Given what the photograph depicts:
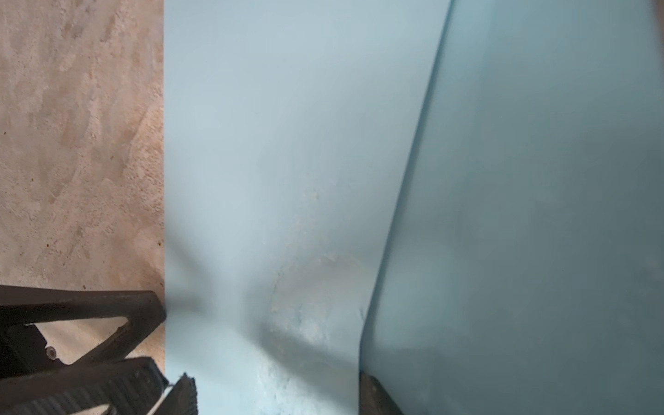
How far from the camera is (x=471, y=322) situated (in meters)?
0.085

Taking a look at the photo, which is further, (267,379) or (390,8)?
(267,379)

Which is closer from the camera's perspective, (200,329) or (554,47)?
(554,47)

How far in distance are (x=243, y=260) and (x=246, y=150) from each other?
3.8cm

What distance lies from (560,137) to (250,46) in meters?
0.087

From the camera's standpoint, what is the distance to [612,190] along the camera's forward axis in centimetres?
7.4

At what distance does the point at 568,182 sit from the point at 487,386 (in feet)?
0.161

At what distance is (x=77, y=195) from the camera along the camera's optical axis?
15.4cm

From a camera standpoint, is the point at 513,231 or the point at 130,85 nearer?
the point at 513,231

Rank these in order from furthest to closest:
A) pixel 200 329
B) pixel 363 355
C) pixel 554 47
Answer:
pixel 200 329, pixel 363 355, pixel 554 47

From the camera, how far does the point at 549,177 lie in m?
0.078

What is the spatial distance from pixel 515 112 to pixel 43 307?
17.0 cm

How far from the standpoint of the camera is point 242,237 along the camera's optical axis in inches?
4.33

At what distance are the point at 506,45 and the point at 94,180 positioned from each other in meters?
0.178

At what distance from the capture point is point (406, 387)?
0.093 meters

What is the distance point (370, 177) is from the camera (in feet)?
0.299

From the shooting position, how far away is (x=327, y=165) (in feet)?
0.314

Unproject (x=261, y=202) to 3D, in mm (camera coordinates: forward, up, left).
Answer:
(106, 1, 25)

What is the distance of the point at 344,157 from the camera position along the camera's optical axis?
0.093 meters

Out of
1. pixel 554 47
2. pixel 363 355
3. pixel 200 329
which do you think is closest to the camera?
pixel 554 47

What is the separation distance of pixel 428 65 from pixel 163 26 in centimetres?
10.3

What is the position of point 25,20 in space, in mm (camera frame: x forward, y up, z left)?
(158, 105, 182)

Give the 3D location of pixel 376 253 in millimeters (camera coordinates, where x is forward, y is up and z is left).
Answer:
(93, -13, -12)
